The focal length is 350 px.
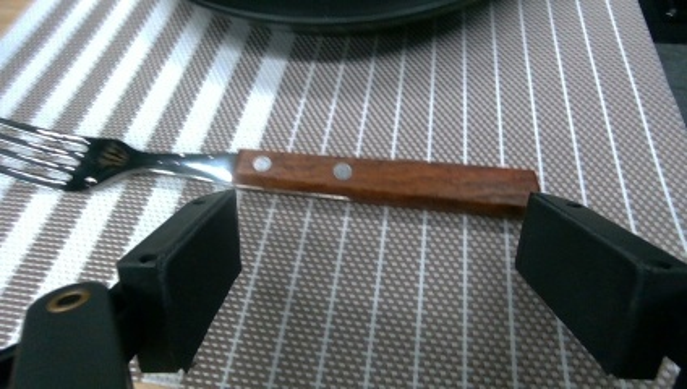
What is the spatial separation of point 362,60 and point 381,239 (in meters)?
0.08

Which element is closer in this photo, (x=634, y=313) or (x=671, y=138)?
(x=634, y=313)

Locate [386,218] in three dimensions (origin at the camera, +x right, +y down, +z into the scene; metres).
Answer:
(0.014, 0.008, 0.116)

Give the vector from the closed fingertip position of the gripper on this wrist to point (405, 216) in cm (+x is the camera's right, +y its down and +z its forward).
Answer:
(1.2, 0.1, 0.3)

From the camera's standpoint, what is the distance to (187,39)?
6.53 inches

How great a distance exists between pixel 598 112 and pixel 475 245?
0.07 meters

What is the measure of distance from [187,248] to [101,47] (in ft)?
0.50

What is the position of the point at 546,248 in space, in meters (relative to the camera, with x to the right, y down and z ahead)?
(0.047, 0.013, 0.080)

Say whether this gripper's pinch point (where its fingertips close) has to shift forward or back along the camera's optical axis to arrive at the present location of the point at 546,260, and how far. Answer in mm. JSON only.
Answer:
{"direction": "back", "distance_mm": 32}

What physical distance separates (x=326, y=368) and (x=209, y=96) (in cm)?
11.4

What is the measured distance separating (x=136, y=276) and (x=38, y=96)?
14.8 cm

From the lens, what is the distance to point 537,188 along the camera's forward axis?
0.11 meters

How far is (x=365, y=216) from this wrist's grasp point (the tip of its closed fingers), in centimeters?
0.4

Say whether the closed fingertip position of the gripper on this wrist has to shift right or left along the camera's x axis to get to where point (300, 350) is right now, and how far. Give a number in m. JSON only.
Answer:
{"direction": "left", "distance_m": 0.021}

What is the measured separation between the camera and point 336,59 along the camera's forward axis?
5.99 inches

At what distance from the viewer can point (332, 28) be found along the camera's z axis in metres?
0.13

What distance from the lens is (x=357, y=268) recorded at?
108mm

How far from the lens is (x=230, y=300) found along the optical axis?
0.349 feet

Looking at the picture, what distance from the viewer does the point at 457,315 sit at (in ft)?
0.33

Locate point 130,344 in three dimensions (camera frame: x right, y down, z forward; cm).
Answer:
(-3.7, 2.6, 6.0)

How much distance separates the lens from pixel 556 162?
12.1 cm

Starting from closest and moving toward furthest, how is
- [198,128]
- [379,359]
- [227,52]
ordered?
1. [379,359]
2. [198,128]
3. [227,52]

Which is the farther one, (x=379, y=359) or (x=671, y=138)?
(x=671, y=138)

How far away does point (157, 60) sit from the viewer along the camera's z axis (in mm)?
160

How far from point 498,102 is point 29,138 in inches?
7.40

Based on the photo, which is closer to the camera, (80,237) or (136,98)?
(80,237)

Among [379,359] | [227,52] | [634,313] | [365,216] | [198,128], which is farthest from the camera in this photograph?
[227,52]
